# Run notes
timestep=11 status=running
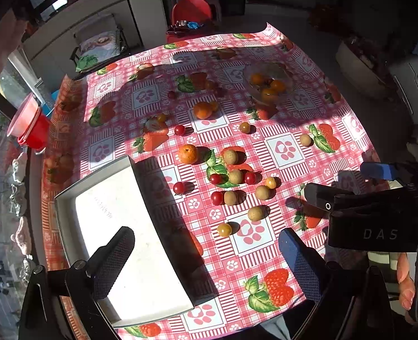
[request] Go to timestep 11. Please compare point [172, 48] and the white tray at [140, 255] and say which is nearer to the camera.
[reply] the white tray at [140, 255]
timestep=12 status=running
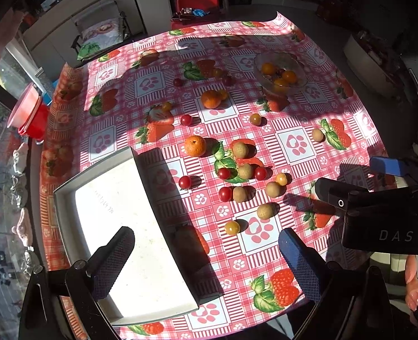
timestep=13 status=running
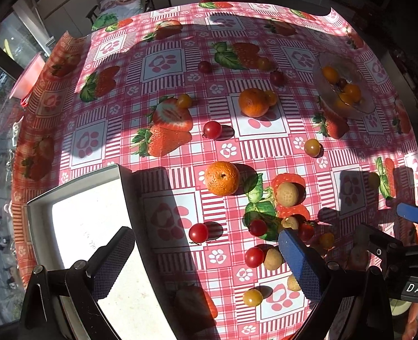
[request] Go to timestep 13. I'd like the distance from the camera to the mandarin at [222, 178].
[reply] 6.6 inches
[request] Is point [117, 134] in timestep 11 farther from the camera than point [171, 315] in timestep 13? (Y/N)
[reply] Y
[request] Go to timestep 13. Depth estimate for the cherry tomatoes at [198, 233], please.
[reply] 6.7 inches
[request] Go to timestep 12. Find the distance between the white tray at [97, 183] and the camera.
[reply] 11.2 inches
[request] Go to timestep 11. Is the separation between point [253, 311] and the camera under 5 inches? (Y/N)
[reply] N
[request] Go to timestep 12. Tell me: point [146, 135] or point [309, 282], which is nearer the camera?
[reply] point [309, 282]
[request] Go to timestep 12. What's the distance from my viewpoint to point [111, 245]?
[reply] 3.1 inches
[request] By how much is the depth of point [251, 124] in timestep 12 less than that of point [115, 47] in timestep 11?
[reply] 24.9 inches
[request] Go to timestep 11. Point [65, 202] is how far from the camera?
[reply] 10.9 inches
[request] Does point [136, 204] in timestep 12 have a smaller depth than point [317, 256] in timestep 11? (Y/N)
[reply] N
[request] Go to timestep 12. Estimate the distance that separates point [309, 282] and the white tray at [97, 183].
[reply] 13.7 inches
